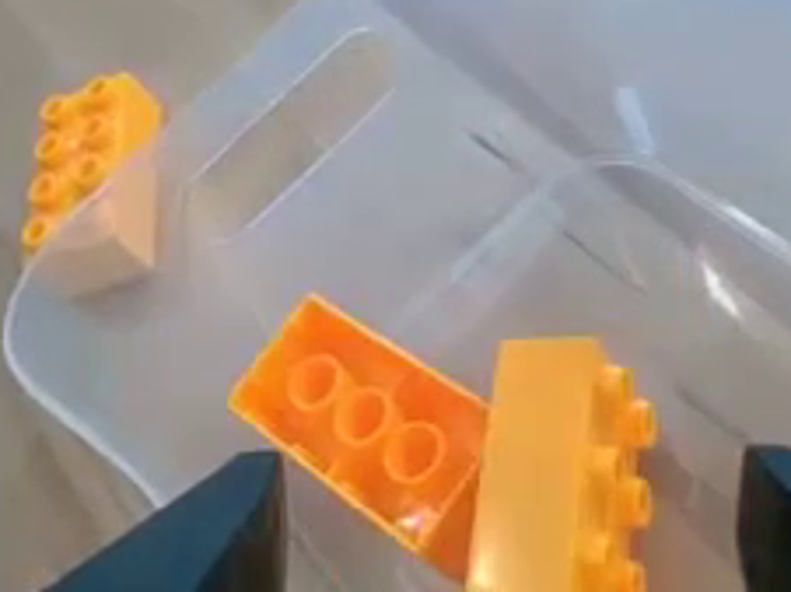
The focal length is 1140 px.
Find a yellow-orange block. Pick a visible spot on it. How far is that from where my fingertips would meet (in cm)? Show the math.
Where the fingertips would meet: pixel (520, 495), depth ≈ 10.9 cm
Yellow-orange block: pixel (344, 401), depth ≈ 24.2 cm
Forward = object depth − fingertip depth = 24.2 − 10.9 = 13.3 cm
Right of the fingertips ≈ -2.4 cm
Down from the fingertips ≈ 0.3 cm
Straight-line distance = √(forward² + right² + down²) = √(13.3² + (-2.4)² + 0.3²) = 13.5 cm
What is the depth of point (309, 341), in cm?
25.4
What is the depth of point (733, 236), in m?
0.253
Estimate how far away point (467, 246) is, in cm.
28.2
